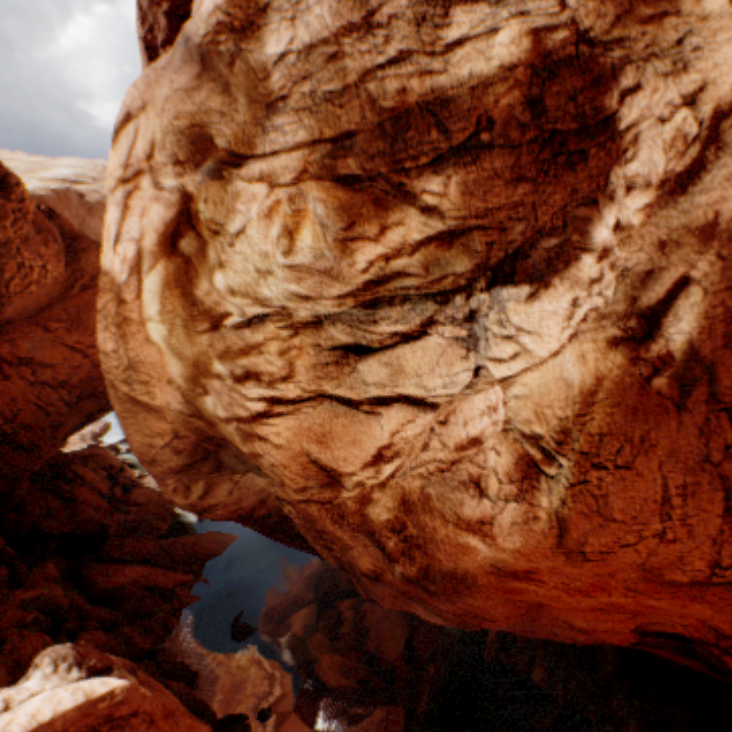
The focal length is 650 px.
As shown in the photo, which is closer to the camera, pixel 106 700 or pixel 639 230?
pixel 106 700

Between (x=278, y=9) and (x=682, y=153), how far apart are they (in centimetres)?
1068

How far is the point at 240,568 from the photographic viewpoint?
44671mm

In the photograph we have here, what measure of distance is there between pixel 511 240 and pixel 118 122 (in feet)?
42.9

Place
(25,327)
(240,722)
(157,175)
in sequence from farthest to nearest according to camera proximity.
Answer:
(25,327)
(240,722)
(157,175)

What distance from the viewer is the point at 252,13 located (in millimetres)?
18768

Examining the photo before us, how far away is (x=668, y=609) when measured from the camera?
13.8 m

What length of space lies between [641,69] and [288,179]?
8.59 m

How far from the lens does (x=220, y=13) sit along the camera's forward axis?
1882 centimetres

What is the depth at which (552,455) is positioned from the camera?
1353 cm

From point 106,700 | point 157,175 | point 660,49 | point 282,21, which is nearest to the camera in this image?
point 106,700

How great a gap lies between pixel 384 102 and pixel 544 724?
26322 mm

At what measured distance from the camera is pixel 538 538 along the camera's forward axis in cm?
1368

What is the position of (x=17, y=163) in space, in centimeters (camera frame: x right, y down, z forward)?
(-2035, -1140, 4345)

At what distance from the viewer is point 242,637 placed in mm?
37082

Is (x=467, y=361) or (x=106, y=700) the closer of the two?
(x=106, y=700)

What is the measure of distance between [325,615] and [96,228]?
83.6 ft

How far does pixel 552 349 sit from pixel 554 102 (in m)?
5.53

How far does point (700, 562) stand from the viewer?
13.1 m

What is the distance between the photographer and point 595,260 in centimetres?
1475

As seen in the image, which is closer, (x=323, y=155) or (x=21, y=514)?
(x=323, y=155)

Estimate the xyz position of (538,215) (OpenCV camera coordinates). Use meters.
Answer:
(4.02, -3.32, 15.40)

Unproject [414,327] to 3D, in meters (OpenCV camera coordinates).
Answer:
(1.23, -0.82, 15.99)
